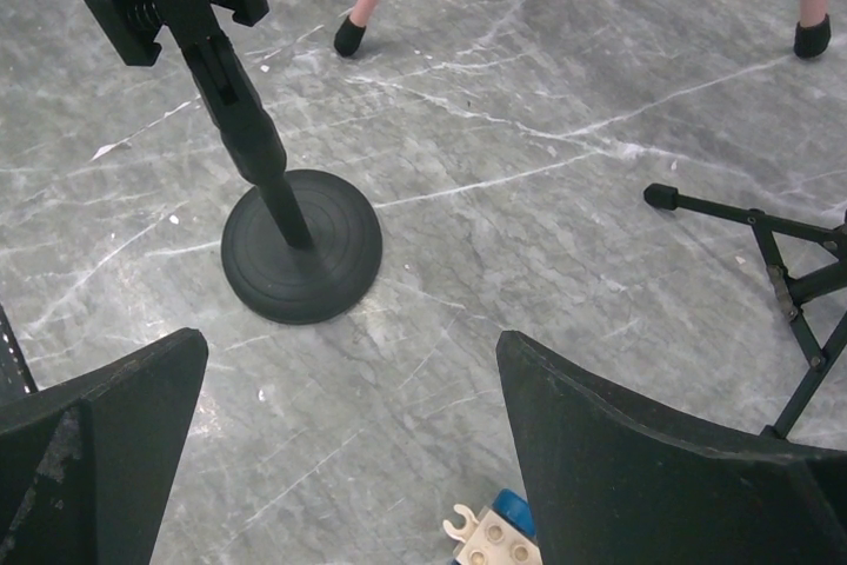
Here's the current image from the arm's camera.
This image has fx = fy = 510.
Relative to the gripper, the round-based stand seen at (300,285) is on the left.
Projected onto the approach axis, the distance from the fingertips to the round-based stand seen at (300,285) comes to 13.0 cm.
